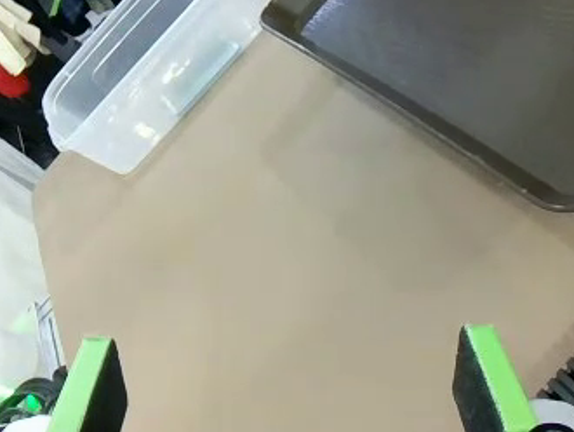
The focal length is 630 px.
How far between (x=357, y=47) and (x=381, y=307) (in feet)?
0.703

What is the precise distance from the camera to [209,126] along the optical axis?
2.408 feet

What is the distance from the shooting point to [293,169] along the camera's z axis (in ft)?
1.966

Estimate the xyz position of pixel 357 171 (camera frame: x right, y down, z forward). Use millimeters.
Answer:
(61, -38, 546)

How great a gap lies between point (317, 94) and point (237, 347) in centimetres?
26.9

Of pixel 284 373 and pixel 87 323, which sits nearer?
pixel 284 373

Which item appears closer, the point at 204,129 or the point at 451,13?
the point at 451,13

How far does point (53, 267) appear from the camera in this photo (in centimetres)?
80.4

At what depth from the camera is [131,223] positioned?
733 millimetres

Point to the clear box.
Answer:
[146, 56]

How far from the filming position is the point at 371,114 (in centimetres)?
56.9

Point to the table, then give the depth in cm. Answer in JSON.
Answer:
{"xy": [298, 256], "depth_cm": 53.8}

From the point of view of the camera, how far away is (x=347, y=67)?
503 millimetres

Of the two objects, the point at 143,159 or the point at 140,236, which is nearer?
the point at 140,236

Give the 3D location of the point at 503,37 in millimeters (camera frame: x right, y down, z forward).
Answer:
(151, -122, 407)

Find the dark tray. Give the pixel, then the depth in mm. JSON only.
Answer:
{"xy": [503, 32], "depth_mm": 409}

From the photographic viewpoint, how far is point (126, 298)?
66.5cm

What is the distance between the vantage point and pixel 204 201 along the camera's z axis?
2.180 ft

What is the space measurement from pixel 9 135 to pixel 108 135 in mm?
2009

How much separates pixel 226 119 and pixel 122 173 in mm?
168
